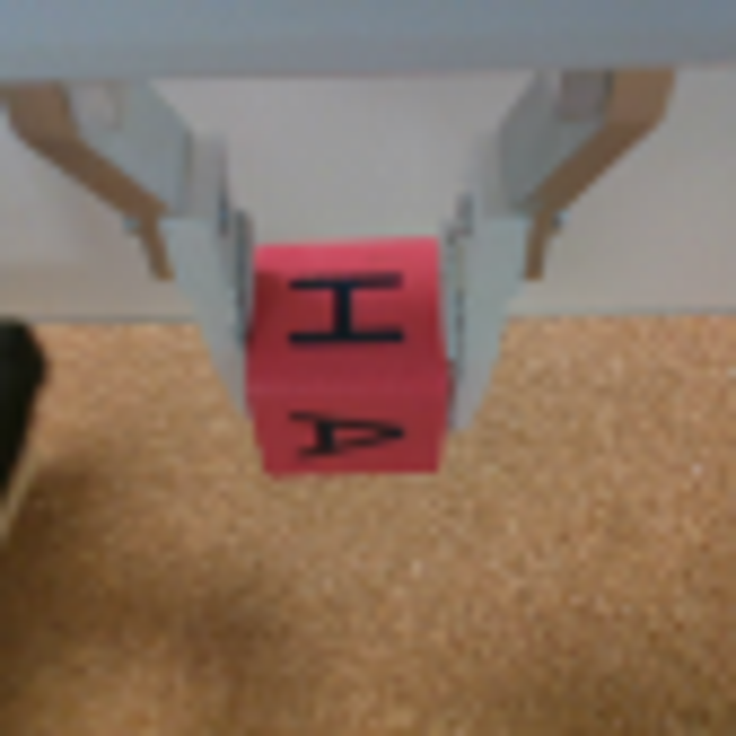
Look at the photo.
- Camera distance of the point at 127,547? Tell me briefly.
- Measured from the camera, the point at 127,547 is 0.368 meters away.
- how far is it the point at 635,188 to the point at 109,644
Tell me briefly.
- The Euclidean distance from the point at 635,188 to the point at 109,644 measures 0.276 meters.
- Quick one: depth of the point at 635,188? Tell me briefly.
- The point at 635,188 lies at roughly 0.389 meters from the camera.
